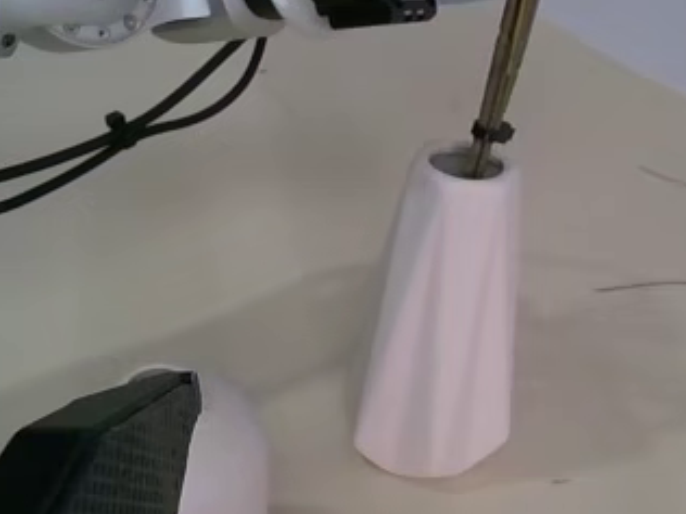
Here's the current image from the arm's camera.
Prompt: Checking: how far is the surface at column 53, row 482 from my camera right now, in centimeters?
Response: 7.0 cm

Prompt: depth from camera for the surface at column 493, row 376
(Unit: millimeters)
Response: 361 mm

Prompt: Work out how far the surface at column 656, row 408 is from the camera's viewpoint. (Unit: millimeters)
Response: 430 mm

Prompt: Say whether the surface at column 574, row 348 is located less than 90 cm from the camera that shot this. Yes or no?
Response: yes

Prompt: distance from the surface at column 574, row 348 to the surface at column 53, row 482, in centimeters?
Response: 42.6 cm

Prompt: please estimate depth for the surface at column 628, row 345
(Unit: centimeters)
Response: 47.4 cm

